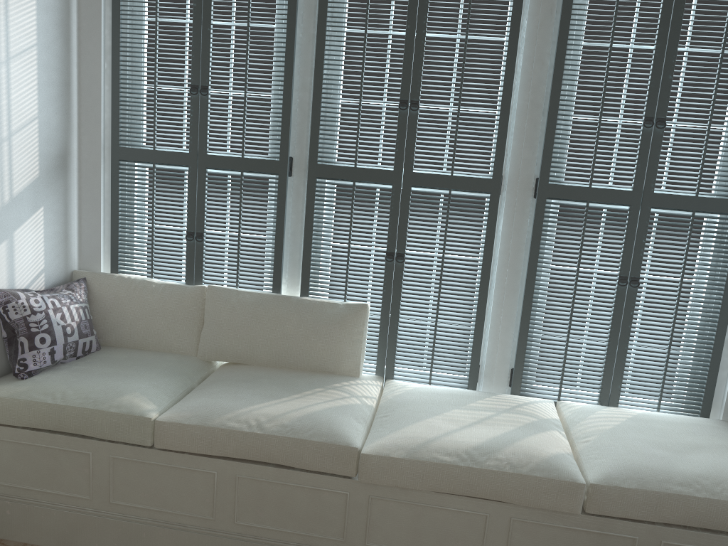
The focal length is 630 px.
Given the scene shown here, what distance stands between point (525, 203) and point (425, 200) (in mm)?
444

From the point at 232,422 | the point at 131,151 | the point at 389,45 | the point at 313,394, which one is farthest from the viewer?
the point at 131,151

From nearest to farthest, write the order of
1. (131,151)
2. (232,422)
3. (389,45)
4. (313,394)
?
(232,422)
(313,394)
(389,45)
(131,151)

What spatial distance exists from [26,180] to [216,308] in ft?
3.17

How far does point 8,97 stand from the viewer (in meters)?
2.52

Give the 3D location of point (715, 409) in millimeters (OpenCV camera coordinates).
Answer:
(1577, 611, 2828)

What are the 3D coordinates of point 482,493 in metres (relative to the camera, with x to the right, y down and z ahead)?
(0.41, 0.76, 2.18)

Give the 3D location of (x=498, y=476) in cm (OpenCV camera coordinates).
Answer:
(46, 70, 216)

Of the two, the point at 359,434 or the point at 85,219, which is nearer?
the point at 359,434

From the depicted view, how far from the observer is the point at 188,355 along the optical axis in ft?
9.67

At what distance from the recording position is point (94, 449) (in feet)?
7.92

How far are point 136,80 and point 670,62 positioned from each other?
2.32 meters

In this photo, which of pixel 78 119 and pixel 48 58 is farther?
pixel 78 119

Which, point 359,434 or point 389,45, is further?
point 389,45

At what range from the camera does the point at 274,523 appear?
236 centimetres

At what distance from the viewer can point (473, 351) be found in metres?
2.89

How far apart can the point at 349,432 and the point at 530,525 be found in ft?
2.34

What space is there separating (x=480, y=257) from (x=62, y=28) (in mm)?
2119

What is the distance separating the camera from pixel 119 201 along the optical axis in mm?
3024

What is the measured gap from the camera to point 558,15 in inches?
104

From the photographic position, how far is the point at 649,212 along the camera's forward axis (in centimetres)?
267

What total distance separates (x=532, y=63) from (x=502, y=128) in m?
0.30

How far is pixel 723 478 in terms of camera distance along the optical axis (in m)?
2.18
